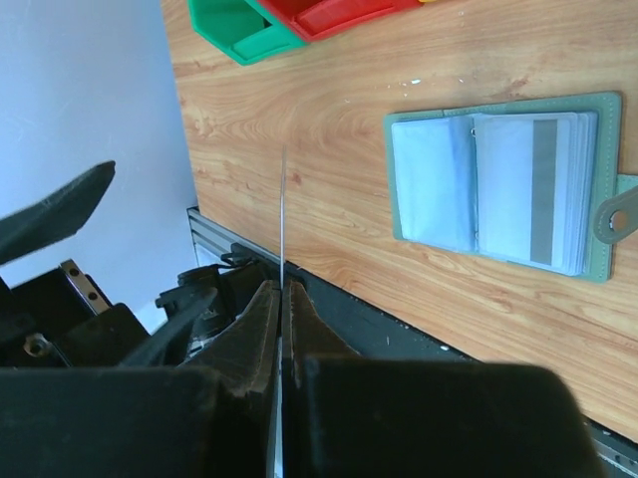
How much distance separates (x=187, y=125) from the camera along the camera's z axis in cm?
71.1

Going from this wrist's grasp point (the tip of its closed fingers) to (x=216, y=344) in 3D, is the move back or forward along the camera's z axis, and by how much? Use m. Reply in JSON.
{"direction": "back", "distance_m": 0.061}

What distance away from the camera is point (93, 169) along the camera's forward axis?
21.6 cm

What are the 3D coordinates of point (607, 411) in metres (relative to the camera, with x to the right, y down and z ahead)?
(0.176, 0.106, 0.278)

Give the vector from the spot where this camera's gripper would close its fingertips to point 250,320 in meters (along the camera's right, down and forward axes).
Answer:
(0.003, 0.002, -0.048)

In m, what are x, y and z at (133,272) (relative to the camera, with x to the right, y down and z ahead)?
(-0.358, 0.064, 0.791)

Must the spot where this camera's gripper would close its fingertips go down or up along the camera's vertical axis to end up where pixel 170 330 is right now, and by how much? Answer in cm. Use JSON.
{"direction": "down", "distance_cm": 2.9}

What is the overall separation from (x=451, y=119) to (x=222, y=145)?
0.404 metres

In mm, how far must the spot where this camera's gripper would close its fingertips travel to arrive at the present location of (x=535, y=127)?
190

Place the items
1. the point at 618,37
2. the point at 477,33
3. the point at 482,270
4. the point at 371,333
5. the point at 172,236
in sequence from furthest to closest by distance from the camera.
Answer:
the point at 172,236 > the point at 371,333 > the point at 482,270 > the point at 477,33 > the point at 618,37

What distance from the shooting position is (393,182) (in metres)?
0.353

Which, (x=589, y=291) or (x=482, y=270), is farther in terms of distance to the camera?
(x=482, y=270)

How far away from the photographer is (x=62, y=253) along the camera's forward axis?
0.704m

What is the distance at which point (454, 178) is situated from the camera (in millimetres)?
302

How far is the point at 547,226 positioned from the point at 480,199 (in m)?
0.045

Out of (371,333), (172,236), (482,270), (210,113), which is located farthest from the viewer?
(172,236)

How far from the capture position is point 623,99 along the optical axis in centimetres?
22.3

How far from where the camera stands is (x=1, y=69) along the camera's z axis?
58.9 centimetres

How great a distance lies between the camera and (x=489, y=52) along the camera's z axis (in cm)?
26.8

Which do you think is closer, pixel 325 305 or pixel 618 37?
pixel 618 37

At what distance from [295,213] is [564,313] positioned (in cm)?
30.2

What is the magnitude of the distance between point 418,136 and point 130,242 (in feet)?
2.068

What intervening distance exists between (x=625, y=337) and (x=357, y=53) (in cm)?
27.0

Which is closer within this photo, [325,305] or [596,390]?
[596,390]

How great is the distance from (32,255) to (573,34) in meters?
0.768

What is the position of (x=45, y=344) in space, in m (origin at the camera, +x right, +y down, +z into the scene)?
(-0.156, 0.060, 0.230)

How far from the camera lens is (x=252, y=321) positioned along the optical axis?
100 mm
